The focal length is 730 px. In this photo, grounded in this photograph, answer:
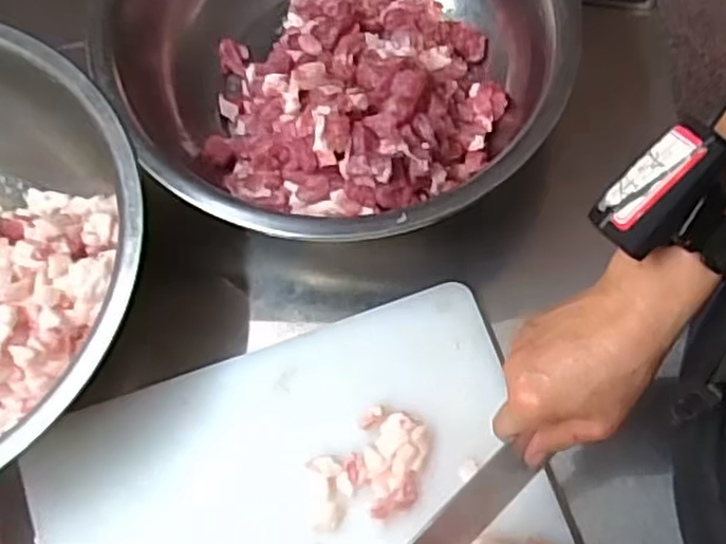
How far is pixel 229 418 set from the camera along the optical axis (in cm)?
52.4

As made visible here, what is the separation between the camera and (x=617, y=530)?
49.6 cm

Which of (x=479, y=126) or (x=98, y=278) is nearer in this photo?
(x=98, y=278)

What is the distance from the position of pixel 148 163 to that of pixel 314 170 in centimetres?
10.6

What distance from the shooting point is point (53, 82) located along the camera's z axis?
21.62 inches

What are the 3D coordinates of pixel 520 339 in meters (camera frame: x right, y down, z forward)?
(0.092, 0.039, 0.411)

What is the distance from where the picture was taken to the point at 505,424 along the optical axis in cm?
40.5

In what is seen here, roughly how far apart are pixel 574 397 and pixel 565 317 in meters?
0.047

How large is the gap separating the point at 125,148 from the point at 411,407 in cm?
25.7

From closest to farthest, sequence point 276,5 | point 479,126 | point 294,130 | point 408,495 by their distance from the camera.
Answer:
point 408,495, point 294,130, point 479,126, point 276,5

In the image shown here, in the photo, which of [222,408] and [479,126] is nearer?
[222,408]

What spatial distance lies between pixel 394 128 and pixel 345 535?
11.22 inches

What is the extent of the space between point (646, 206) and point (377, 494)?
26.8 centimetres

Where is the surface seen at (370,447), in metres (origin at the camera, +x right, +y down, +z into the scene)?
(0.007, 0.123, 0.505)

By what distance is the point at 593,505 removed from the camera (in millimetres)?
515

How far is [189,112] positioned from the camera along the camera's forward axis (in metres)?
0.601

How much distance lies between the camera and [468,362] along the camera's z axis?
52.5 cm

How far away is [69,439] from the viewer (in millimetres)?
529

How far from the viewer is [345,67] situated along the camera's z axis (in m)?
0.570

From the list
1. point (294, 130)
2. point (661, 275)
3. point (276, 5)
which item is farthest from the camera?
point (276, 5)

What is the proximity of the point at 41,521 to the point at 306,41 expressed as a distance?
0.394 metres

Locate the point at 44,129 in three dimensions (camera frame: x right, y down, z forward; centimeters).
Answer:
(-22.6, -10.0, 58.8)
